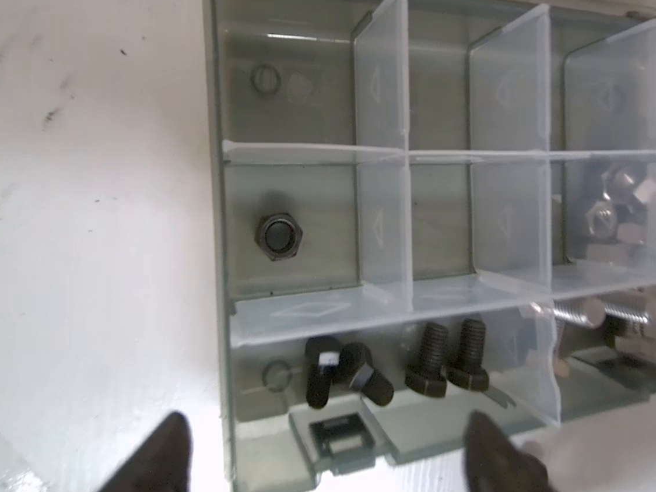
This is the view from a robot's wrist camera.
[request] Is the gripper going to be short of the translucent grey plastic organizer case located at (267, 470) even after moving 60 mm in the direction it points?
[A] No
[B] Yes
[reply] A
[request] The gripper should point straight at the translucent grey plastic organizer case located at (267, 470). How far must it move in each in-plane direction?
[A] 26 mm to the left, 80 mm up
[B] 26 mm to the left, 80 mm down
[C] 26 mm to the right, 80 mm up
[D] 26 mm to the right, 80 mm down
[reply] B
